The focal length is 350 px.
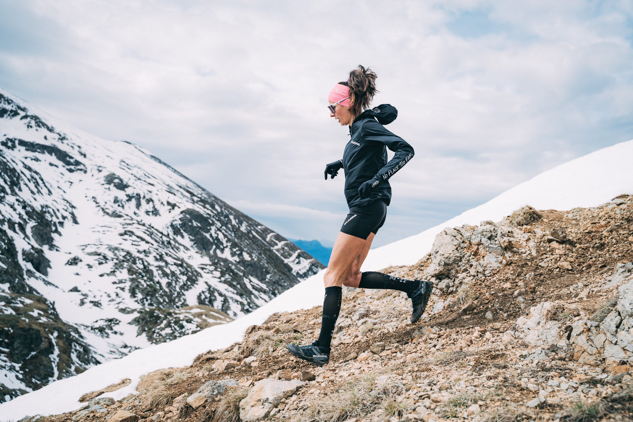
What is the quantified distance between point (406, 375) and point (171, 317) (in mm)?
72659

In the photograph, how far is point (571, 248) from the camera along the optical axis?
5.63m

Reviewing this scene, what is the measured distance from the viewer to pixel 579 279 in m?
4.66

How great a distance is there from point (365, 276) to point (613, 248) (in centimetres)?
376

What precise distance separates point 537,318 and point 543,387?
1457 millimetres

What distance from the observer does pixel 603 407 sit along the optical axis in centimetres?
228

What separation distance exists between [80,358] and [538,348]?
59432 mm

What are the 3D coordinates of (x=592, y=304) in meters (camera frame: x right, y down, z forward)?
(2.94, 1.00, 3.79)

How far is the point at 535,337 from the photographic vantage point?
3.69 m

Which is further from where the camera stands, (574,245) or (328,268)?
(574,245)

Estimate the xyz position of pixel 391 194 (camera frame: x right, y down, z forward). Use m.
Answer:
(0.88, -0.20, 4.21)

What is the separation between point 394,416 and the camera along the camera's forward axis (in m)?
2.78

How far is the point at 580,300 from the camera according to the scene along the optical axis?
406cm

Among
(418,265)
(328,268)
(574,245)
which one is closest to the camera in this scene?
(328,268)

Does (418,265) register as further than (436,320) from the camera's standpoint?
Yes

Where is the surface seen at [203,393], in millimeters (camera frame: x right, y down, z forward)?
(-1386, 2231, 4336)

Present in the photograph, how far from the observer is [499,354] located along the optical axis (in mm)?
3516

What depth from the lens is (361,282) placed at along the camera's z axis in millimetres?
4605

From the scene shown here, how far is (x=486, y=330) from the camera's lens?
4219 millimetres

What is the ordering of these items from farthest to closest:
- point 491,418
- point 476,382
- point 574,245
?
point 574,245 → point 476,382 → point 491,418

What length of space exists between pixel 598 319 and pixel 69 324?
239 feet

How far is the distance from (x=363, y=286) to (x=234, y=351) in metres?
3.09

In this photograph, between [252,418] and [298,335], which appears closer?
[252,418]
